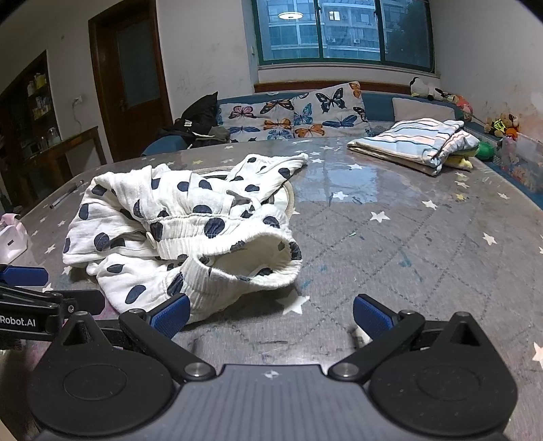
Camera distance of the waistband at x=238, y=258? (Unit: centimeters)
Its depth is about 21.3 centimeters.

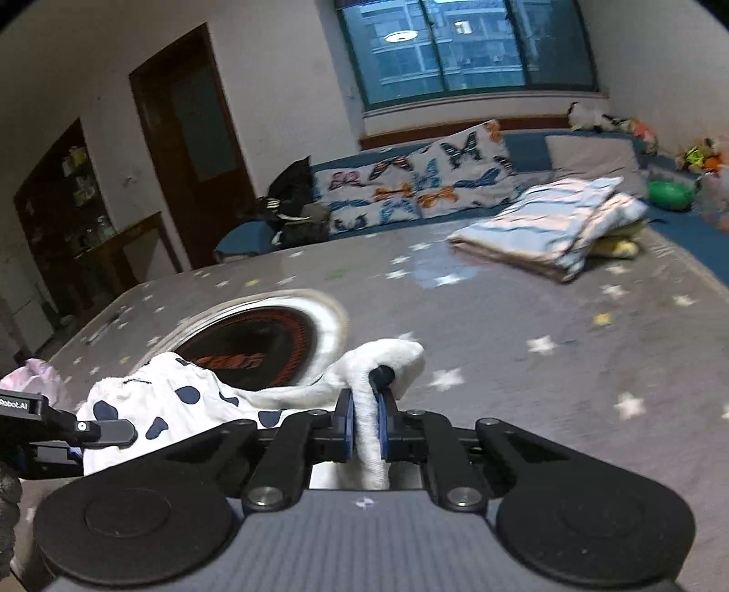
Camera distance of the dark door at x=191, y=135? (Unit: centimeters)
Its depth is about 230.7 centimeters.

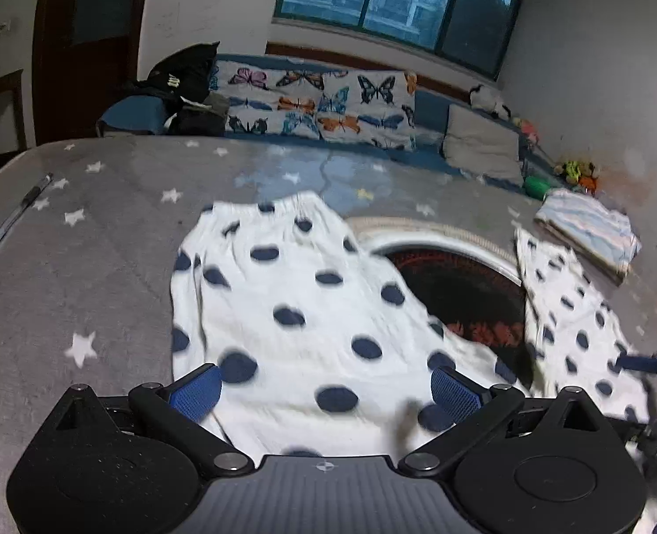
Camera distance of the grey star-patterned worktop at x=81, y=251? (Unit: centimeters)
Its depth is about 20.1 centimeters.

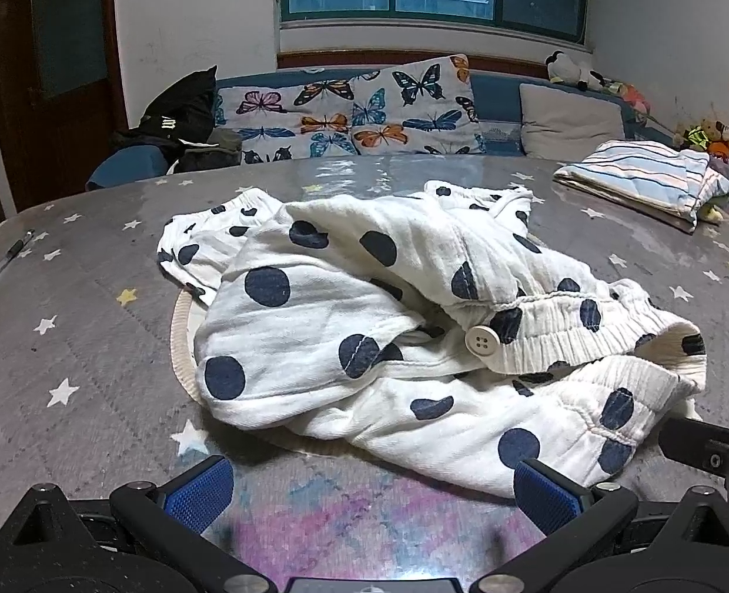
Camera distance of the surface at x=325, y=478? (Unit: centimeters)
Its depth is about 17.9 centimeters.

